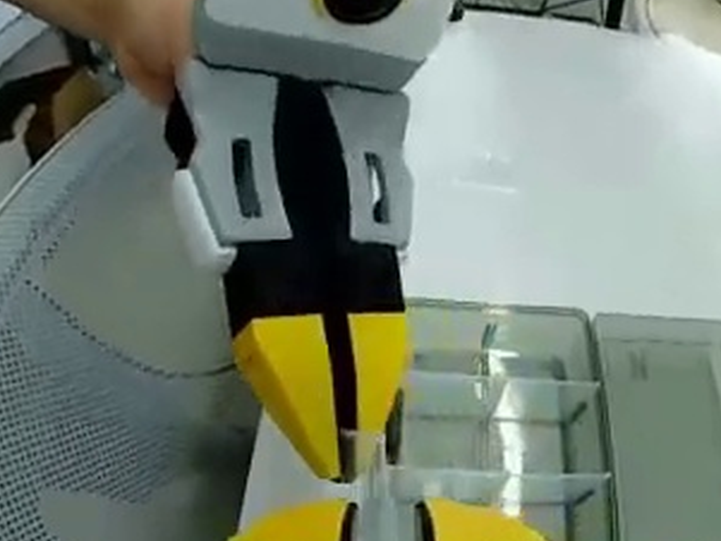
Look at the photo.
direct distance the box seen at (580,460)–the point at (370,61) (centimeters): 24
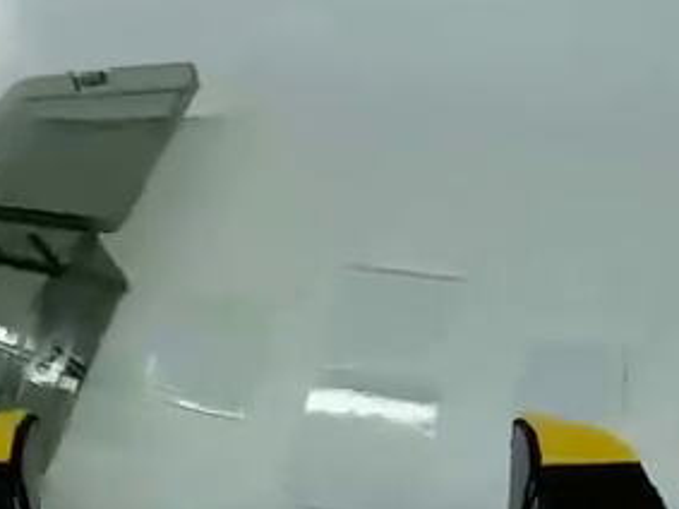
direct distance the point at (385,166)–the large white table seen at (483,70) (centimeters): 10
